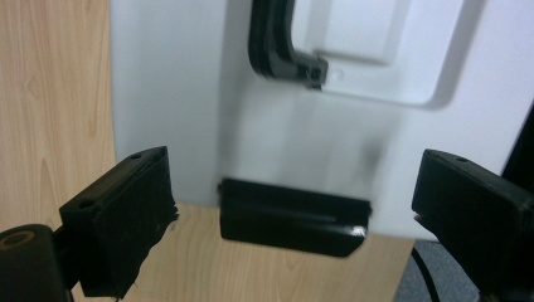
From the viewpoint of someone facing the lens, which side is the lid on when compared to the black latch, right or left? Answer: Right.
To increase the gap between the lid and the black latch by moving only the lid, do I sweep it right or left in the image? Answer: Left.
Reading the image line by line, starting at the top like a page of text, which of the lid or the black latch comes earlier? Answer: The lid.
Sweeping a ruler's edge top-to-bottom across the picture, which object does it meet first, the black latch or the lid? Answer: The lid.
